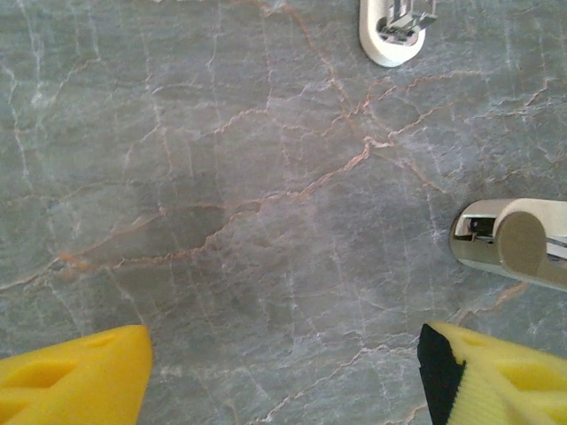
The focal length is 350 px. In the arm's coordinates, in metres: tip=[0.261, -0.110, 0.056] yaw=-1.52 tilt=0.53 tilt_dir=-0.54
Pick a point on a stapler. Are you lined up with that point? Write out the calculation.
Stapler: pixel (512, 238)
Where the gripper would land: (248, 298)
Gap right in the picture ≈ 0.103 m
Gap up in the picture ≈ 0.022 m
Picture right, in the arm's axes = (cos(yaw), sin(yaw)) = (cos(-1.52), sin(-1.52)) = (0.051, -0.999)
Picture up, in the arm's axes = (-sin(yaw), cos(yaw)) = (0.999, 0.051)
Move = gap right * picture right + gap up * picture up = 0.103 * (0.051, -0.999) + 0.022 * (0.999, 0.051) = (0.027, -0.102) m
Goal = tip + move = (0.261, -0.110) + (0.027, -0.102) = (0.288, -0.212) m
Length of the move = sqrt(0.027^2 + (-0.102)^2) = 0.106 m
Lined up (within 0.02 m)? 0.106 >= 0.02, so no
